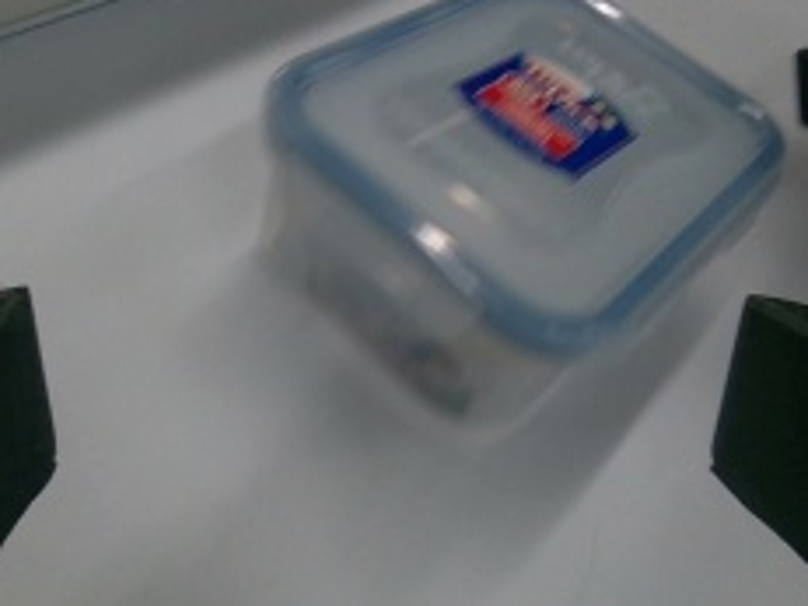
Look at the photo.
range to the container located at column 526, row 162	16 centimeters
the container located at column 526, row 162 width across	9 centimeters
